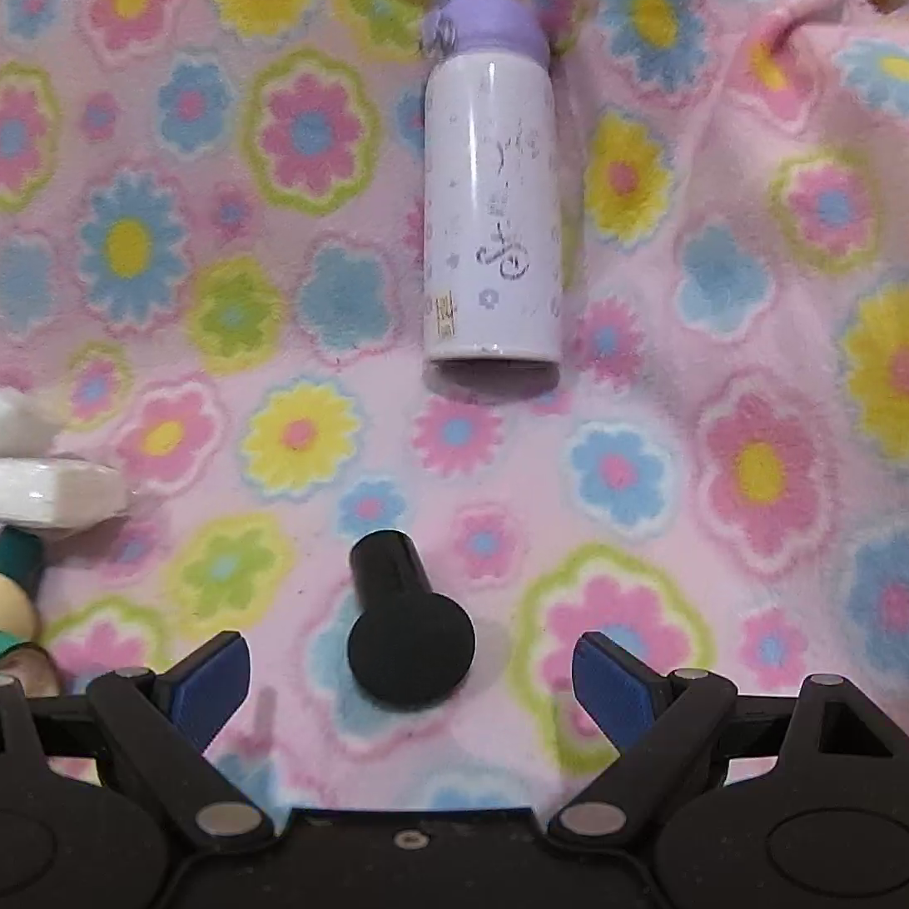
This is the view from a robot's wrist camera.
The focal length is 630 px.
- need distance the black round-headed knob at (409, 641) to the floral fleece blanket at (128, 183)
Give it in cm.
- distance from the black round-headed knob at (409, 641) to the floral fleece blanket at (128, 183) is roughly 25.6 cm
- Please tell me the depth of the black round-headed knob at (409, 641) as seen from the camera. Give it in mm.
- Seen from the camera, the black round-headed knob at (409, 641) lies at a depth of 177 mm.
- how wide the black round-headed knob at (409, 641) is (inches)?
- The black round-headed knob at (409, 641) has a width of 1.3 in.
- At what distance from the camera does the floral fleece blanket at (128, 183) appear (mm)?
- The camera is separated from the floral fleece blanket at (128, 183) by 260 mm.
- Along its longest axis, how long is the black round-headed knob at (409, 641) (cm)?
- The longest measurement of the black round-headed knob at (409, 641) is around 5.3 cm.
